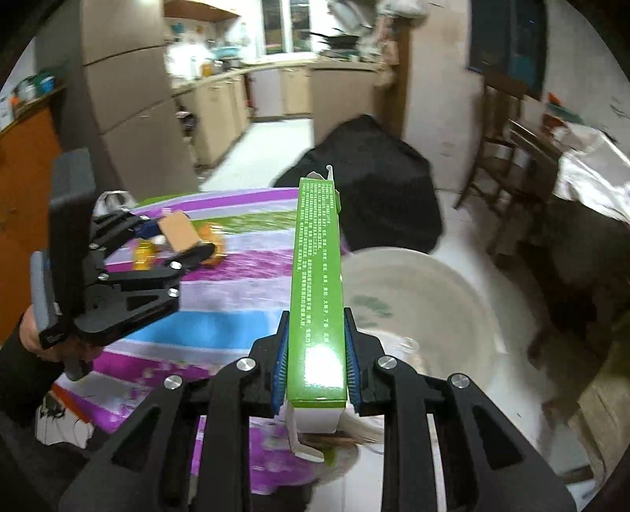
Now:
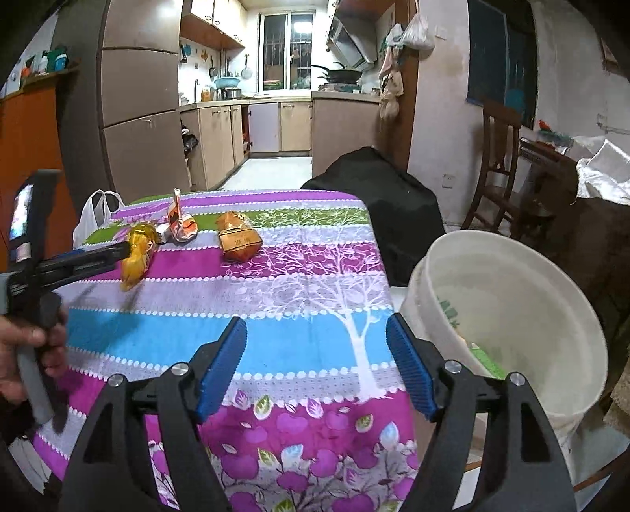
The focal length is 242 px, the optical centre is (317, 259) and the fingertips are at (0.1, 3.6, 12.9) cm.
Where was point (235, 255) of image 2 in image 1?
[206, 263]
